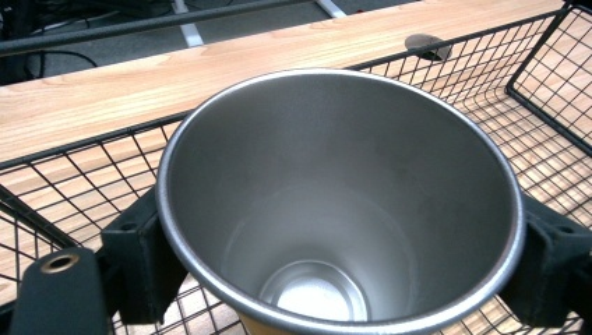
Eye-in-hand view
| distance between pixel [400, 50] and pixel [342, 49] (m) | 0.060 |
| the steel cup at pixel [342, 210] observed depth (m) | 0.123 |
